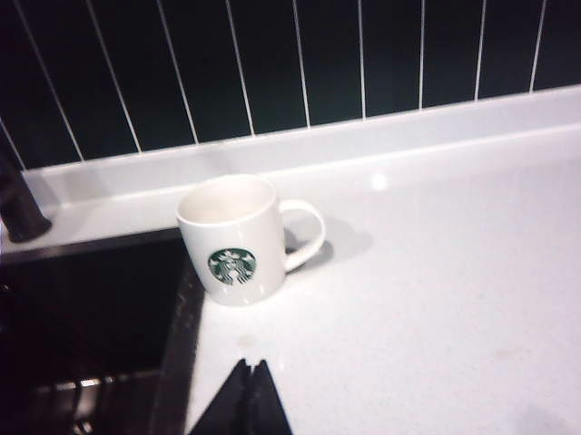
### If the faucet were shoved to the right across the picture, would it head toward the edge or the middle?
the middle

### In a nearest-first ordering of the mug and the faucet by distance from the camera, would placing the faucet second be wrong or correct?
correct

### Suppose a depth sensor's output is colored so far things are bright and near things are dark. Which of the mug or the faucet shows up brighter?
the faucet

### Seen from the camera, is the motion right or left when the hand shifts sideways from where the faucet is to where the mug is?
right

